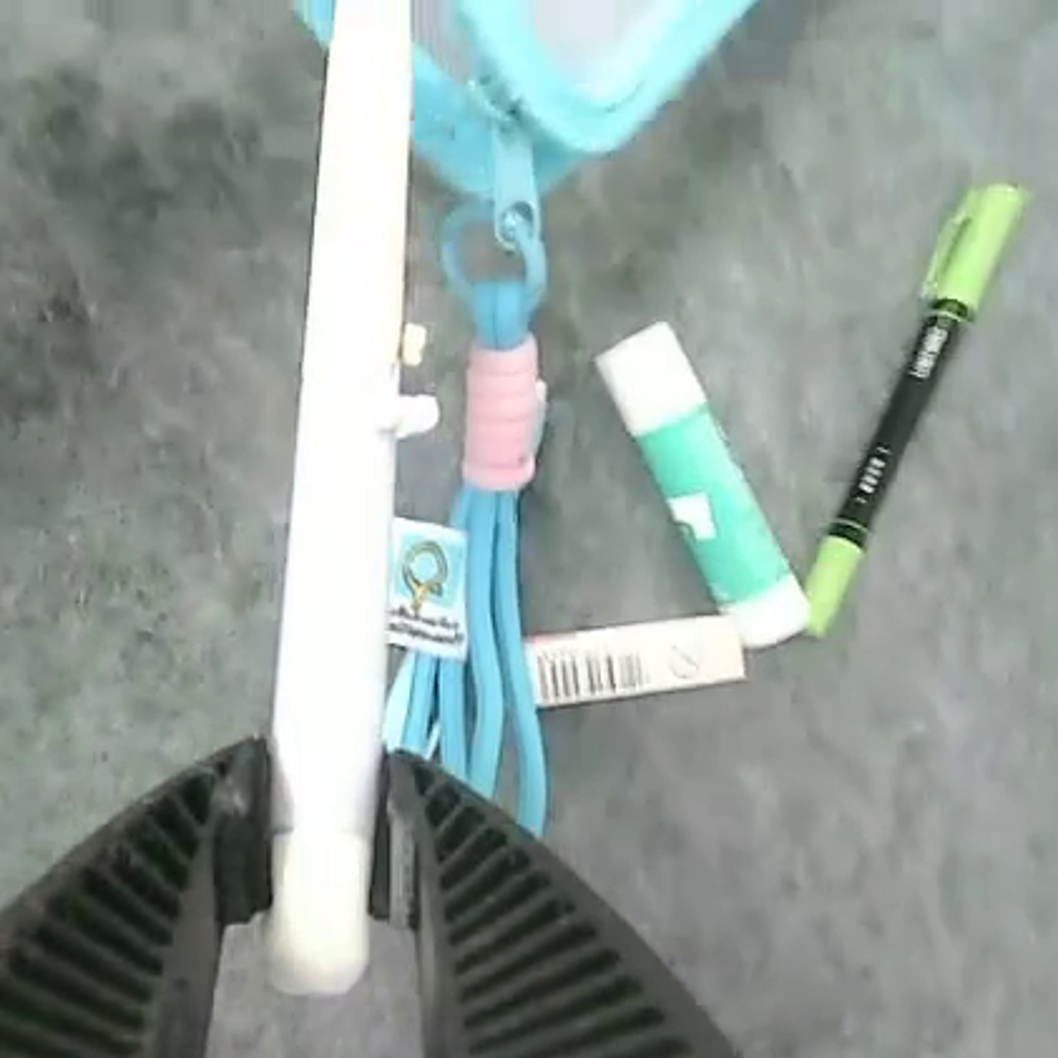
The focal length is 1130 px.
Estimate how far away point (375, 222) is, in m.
0.154
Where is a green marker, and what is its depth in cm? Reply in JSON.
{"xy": [973, 237], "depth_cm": 31.2}
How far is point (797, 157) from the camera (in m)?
0.310
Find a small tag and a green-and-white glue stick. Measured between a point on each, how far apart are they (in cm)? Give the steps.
Small tag: pixel (428, 621), depth ≈ 26.4 cm
Green-and-white glue stick: pixel (652, 378), depth ≈ 27.2 cm
Gap in the image plane ≈ 8.0 cm
Depth gap = 27.2 − 26.4 = 0.8 cm
Straight-line distance = √(gap in the image plane² + depth gap²) = √(8.0² + 0.8²) = 8.0 cm
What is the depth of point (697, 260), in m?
0.298
